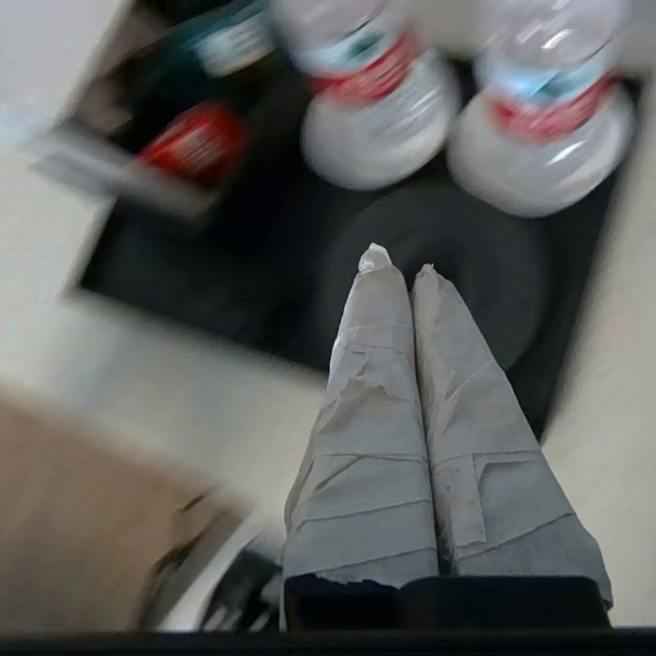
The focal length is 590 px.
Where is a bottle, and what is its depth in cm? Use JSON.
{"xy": [548, 119], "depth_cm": 28.6}
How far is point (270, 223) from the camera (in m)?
0.403
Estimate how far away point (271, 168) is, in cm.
39.2
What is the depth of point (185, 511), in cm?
125.2
